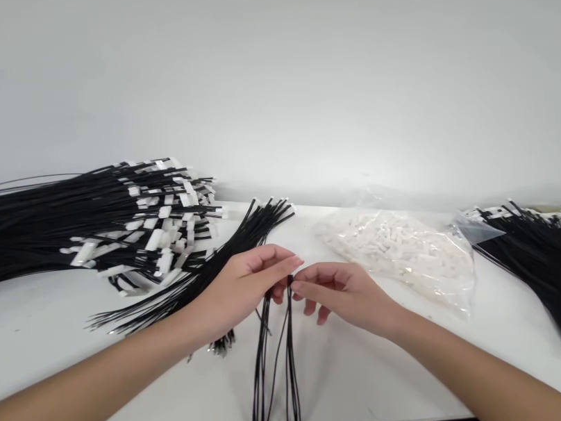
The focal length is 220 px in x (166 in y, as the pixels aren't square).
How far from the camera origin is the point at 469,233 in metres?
0.351

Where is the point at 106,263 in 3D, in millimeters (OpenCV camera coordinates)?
(-207, 85, 308)

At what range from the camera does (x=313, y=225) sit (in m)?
0.415

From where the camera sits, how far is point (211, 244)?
376 mm

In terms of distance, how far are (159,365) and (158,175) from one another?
0.977 feet

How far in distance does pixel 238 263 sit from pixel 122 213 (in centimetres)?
18.3

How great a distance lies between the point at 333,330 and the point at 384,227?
0.831 feet

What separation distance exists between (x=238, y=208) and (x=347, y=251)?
25.7cm

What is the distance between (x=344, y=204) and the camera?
46.2 centimetres

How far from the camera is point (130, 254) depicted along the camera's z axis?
31.0 centimetres

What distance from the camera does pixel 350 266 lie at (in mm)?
230

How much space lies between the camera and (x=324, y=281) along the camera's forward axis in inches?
10.04

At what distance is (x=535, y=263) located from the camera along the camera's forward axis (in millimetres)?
306

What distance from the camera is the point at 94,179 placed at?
0.363 m

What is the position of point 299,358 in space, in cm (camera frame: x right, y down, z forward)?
(2.1, 20.6, 23.5)

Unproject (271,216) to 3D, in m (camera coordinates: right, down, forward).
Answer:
(-0.015, 0.016, 0.434)
